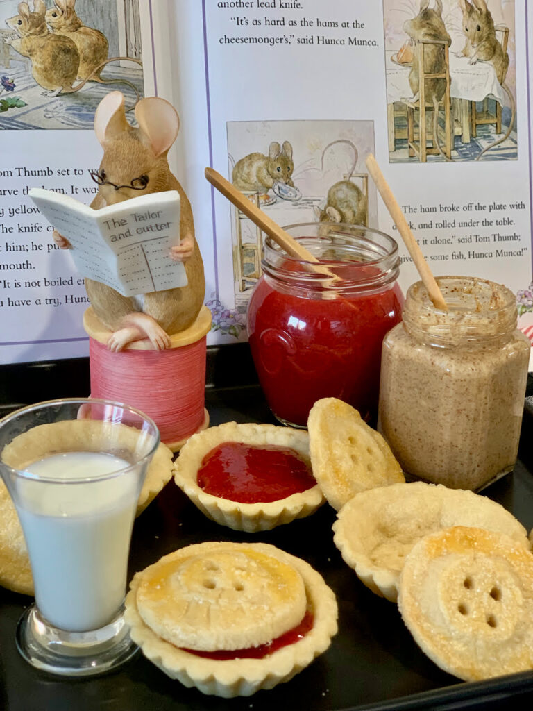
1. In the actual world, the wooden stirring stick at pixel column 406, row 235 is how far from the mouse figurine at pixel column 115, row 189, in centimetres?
roughly 14.3 cm
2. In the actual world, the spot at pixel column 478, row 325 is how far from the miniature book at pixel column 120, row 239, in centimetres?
roughly 16.6 cm
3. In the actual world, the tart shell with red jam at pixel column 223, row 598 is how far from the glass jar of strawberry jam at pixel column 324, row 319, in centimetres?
roughly 16.9 cm
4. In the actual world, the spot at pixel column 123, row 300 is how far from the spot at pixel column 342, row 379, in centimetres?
roughly 11.9 cm
